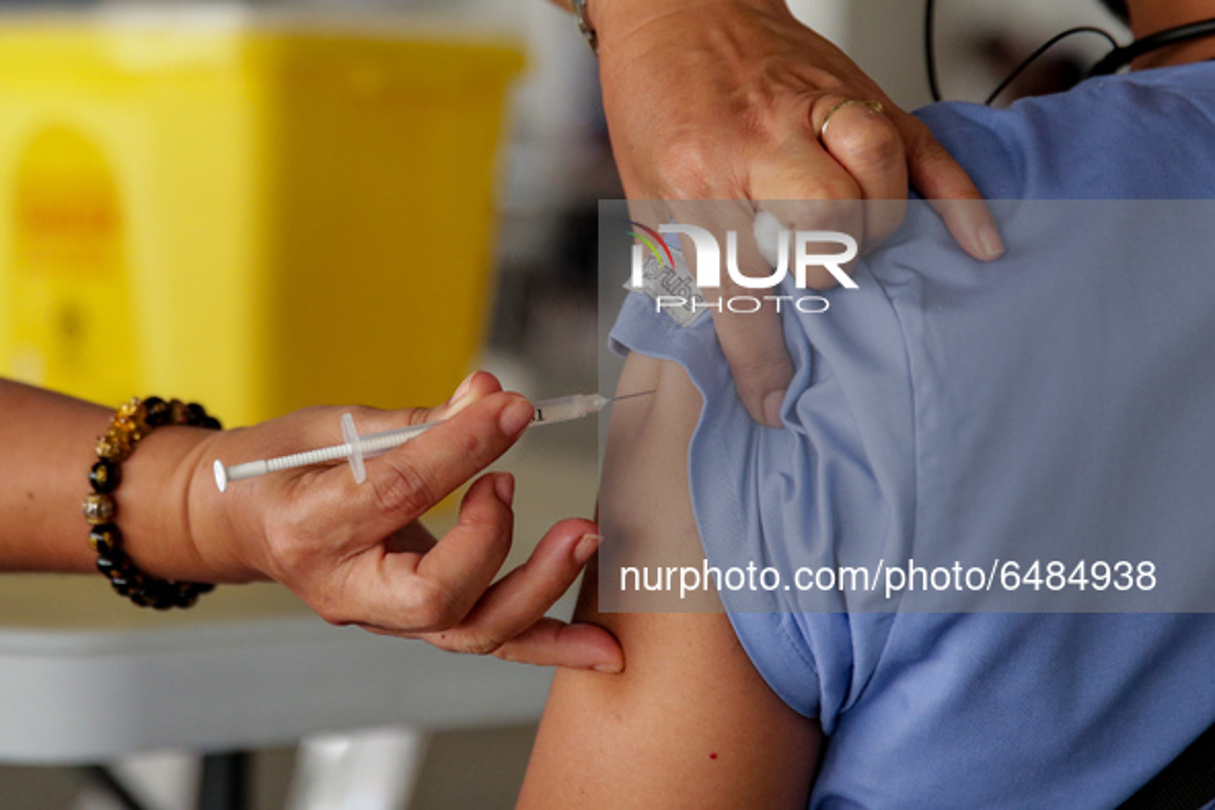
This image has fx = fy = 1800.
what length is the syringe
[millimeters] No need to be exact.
Somewhere around 131 mm.
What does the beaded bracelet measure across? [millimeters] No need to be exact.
Around 71 mm across.
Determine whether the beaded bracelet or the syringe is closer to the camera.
That would be the syringe.
